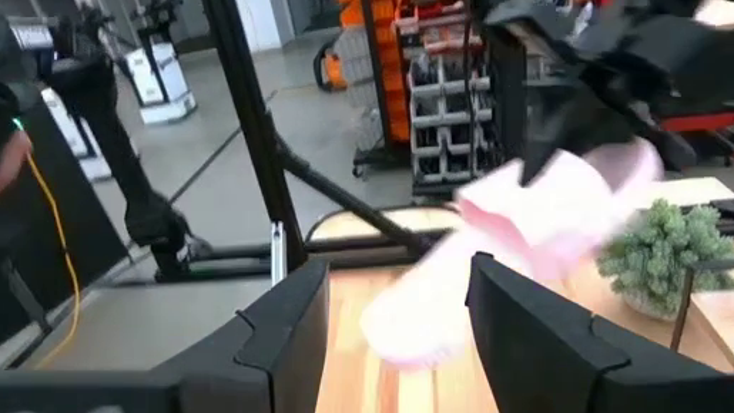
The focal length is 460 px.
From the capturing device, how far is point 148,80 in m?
4.79

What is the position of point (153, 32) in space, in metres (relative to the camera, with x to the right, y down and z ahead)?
(-2.252, -1.840, 4.703)

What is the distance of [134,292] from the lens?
2311 mm

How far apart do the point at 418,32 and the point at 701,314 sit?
81.42 inches

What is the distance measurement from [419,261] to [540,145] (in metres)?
0.46

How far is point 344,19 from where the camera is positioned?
8.623ft

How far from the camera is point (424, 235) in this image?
79.7cm

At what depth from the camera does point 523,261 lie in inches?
12.84

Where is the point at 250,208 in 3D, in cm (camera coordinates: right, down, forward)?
(-75.4, 1.3, 294.3)

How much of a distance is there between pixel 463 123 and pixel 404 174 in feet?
2.21

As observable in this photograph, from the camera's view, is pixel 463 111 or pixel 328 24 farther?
pixel 328 24

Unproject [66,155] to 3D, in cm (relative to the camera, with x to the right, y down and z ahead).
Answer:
(-147.6, -24.8, 218.8)

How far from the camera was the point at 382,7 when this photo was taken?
240.9cm

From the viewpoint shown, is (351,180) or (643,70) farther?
(351,180)

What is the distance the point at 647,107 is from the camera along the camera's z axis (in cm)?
32.5

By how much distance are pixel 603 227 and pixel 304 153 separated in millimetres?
3320

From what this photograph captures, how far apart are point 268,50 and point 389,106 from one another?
4193 millimetres

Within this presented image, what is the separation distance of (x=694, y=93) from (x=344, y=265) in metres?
0.59

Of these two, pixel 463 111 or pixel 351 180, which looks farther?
pixel 351 180

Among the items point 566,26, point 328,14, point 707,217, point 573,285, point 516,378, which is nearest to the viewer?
point 516,378

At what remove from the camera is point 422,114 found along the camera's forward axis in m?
2.38

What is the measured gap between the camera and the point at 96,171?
3682 mm

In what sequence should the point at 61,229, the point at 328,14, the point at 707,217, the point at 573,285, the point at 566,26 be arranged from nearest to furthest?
the point at 566,26 → the point at 707,217 → the point at 573,285 → the point at 61,229 → the point at 328,14
